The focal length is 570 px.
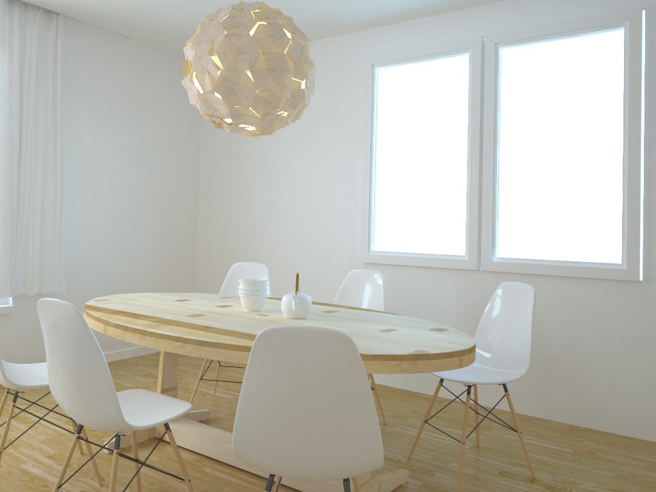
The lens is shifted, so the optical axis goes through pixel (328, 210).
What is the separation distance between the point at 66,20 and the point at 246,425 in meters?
3.92

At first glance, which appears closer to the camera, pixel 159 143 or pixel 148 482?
pixel 148 482

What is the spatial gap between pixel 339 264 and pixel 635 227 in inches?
82.6

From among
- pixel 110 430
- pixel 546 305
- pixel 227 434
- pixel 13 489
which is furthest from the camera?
pixel 546 305

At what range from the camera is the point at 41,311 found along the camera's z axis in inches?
75.6

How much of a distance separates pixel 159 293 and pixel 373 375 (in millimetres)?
1749

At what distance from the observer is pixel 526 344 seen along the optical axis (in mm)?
2721

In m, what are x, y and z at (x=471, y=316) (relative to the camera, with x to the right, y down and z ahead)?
(0.97, 0.72, 3.84)

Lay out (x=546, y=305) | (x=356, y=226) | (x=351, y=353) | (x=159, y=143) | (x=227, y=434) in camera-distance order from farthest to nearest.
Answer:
1. (x=159, y=143)
2. (x=356, y=226)
3. (x=546, y=305)
4. (x=227, y=434)
5. (x=351, y=353)

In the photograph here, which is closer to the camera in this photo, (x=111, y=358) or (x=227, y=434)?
(x=227, y=434)

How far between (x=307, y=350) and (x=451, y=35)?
3126 mm

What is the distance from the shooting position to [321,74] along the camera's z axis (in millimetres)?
4657

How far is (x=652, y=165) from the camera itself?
3.25 meters

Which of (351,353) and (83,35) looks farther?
(83,35)

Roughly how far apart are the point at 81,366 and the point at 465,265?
104 inches

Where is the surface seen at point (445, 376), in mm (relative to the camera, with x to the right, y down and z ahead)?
(556, 786, 2682)

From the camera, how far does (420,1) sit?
3841mm

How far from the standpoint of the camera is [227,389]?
4.00 metres

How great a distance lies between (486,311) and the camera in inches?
119

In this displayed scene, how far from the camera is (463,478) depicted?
2.65 m

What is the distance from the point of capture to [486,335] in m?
2.99

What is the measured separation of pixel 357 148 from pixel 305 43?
188cm

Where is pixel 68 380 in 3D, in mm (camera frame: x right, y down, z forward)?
(-868, 570, 1894)
